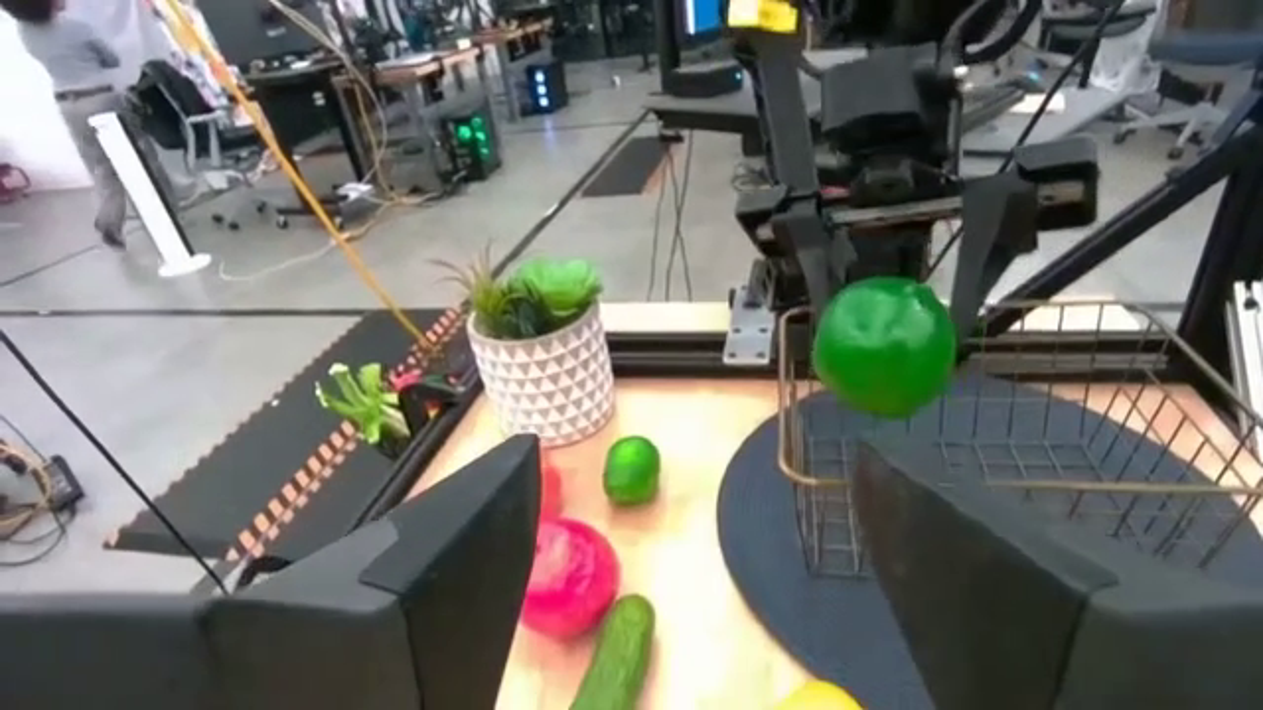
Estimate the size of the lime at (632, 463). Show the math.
True size ≈ 5.7 cm
Opposite edges: (632, 436), (632, 503)
Size in pixels = 503 − 436 = 67 px
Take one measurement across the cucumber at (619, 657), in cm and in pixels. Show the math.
True size ≈ 3.3 cm
Opposite edges: (597, 649), (647, 668)
Size in pixels = √((647 − 597)² + (668 − 649)²) = 53 px
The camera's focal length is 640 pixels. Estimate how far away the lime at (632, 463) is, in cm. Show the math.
Depth = focal length × true size / size in pixels = 640 × 5.7 / 67 = 54.4 cm
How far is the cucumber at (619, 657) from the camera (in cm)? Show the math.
Depth = focal length × true size / size in pixels = 640 × 3.3 / 53 = 39.8 cm
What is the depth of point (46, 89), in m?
4.393
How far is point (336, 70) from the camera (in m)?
4.202
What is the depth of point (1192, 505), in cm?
47.4
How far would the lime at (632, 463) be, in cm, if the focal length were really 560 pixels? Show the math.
Depth = focal length × true size / size in pixels = 560 × 5.7 / 67 = 47.6 cm
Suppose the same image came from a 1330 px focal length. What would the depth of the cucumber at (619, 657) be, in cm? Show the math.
Depth = focal length × true size / size in pixels = 1330 × 3.3 / 53 = 82.8 cm
